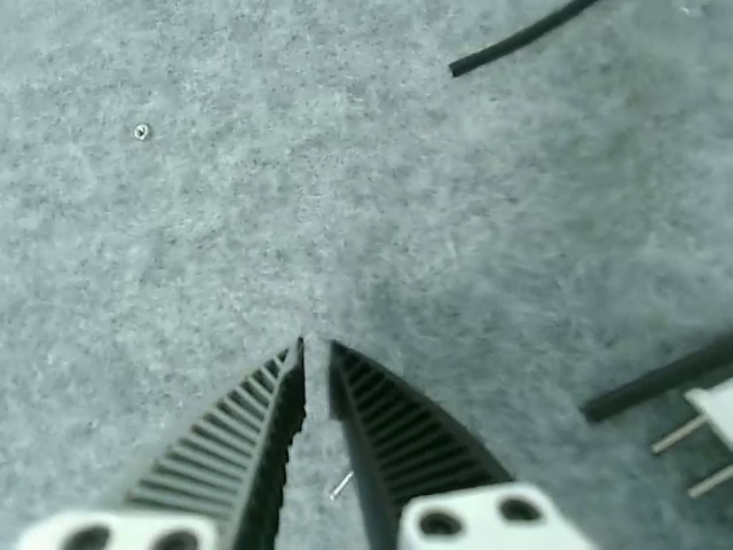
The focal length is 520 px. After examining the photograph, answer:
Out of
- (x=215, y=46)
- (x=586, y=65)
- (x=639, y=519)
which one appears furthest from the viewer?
(x=215, y=46)

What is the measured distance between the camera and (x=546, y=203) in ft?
0.493

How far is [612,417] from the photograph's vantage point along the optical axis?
137 millimetres

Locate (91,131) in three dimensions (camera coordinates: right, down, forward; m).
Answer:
(-0.099, -0.052, 0.189)

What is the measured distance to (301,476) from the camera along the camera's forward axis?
0.496 ft

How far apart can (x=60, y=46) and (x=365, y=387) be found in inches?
7.34

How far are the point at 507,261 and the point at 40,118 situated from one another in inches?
6.99

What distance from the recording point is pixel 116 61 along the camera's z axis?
192mm

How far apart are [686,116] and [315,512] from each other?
0.154 metres

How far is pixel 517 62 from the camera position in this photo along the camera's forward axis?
0.527 ft

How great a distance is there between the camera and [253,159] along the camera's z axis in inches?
6.81

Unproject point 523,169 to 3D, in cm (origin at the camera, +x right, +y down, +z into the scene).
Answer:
(4.8, -3.1, 15.4)

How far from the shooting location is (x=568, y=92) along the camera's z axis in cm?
15.6

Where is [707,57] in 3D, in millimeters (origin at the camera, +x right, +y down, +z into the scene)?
(99, -62, 149)

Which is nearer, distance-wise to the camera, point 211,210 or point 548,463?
point 548,463

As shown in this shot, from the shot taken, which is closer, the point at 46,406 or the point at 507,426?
the point at 507,426

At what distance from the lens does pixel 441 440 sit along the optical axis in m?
0.088

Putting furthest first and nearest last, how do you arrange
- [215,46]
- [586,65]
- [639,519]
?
[215,46] > [586,65] > [639,519]

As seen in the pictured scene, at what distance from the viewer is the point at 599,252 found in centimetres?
14.5

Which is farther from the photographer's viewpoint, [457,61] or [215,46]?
[215,46]

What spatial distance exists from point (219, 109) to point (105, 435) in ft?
0.375

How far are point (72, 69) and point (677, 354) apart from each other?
0.734 ft

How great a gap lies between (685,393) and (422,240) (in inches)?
3.17
